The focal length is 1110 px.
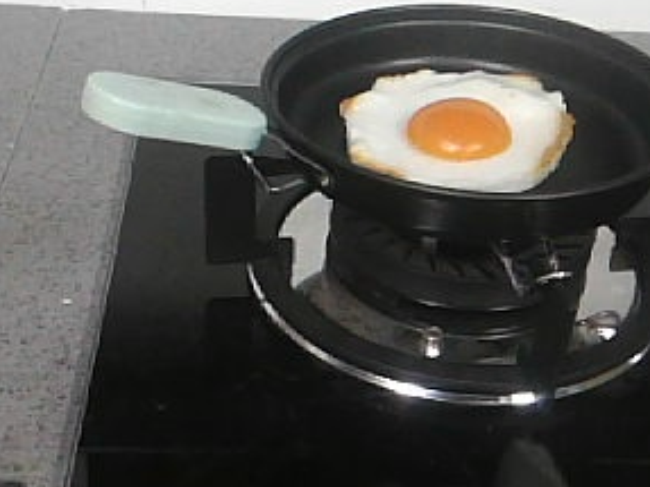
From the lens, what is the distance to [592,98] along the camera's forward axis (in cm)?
47.5

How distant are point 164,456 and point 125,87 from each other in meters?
0.128

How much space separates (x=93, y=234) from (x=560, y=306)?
8.25 inches

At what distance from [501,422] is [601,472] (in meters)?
0.039

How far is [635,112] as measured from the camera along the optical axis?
1.493 ft

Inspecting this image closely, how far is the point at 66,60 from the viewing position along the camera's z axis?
645 mm

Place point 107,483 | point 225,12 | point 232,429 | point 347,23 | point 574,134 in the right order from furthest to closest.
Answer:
point 225,12, point 347,23, point 574,134, point 232,429, point 107,483

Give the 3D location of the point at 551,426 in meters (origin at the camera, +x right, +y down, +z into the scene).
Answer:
(0.083, 0.068, 0.410)

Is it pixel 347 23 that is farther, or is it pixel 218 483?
pixel 347 23

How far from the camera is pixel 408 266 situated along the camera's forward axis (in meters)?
0.430

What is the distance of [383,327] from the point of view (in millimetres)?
434

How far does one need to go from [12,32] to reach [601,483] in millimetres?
454

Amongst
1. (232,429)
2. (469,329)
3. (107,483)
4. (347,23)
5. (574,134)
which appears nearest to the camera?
(107,483)

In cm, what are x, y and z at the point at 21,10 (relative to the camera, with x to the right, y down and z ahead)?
(-18.9, -14.5, 69.8)

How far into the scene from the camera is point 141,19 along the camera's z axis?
69.8 cm

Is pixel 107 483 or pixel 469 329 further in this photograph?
pixel 469 329

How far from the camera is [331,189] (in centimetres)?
40.5

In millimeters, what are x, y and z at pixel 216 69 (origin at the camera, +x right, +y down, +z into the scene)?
(-63, -100, 646)

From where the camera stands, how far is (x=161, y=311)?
45.5cm

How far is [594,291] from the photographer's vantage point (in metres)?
0.469

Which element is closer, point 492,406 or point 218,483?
point 218,483

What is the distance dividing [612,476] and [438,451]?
0.061 m

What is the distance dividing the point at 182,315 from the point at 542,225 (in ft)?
0.507
